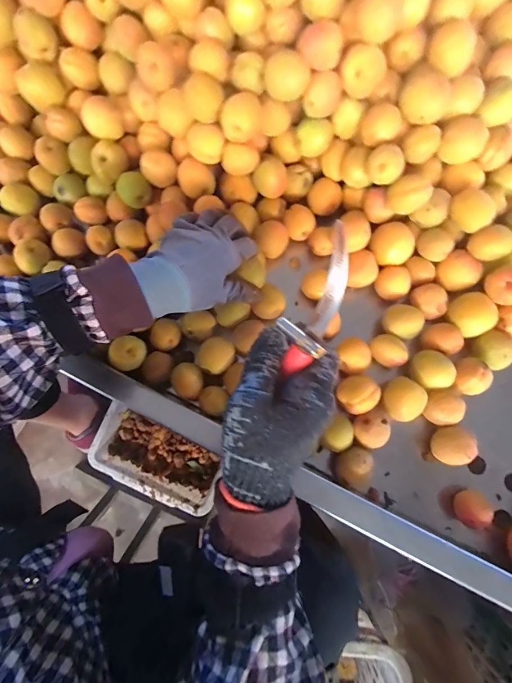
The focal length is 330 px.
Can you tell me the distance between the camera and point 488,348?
1.164 feet

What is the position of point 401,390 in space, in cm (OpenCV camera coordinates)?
(15.4, 5.2, 34.5)

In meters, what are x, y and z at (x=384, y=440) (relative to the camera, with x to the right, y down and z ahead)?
(0.130, 0.100, 0.331)

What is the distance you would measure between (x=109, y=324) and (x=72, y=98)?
33.9 centimetres

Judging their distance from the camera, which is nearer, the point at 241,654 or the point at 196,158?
the point at 241,654

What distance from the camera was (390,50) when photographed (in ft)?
1.091

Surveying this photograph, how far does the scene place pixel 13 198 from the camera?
423 millimetres

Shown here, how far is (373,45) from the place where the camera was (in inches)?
12.21

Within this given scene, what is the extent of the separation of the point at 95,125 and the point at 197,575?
46.3 centimetres

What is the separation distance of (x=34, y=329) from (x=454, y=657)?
0.645 metres

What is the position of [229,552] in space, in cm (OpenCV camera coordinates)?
(-1.8, 14.0, 21.8)

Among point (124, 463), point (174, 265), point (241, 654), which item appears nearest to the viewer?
point (241, 654)

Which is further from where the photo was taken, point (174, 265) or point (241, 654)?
point (174, 265)

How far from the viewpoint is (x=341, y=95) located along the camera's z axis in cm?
34.3

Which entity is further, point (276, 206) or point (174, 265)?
point (276, 206)

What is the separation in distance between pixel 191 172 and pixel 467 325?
0.354 metres

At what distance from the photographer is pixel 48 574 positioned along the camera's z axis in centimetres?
31.2

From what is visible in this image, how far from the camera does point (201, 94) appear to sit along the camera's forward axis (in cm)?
33.4

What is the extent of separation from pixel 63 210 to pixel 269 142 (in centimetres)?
27.5

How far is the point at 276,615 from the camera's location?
0.710ft

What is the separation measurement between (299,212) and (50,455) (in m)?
0.801

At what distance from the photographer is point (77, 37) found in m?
0.379

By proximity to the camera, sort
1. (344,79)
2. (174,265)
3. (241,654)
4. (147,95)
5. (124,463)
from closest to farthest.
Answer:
1. (241,654)
2. (174,265)
3. (344,79)
4. (147,95)
5. (124,463)
